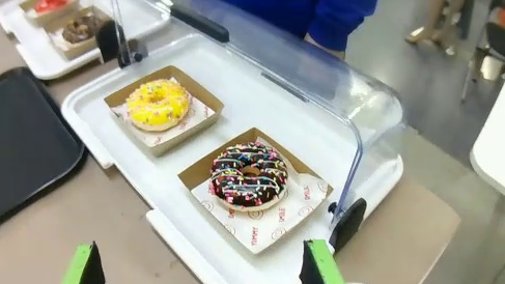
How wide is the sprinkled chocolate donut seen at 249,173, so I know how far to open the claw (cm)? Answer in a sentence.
It's about 9.1 cm across.

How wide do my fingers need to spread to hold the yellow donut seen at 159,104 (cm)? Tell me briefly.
roughly 8.9 cm

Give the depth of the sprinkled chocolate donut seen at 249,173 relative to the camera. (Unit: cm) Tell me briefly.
44.5 cm.

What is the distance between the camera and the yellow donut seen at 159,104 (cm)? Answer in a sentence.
I'd estimate 52.9 cm.

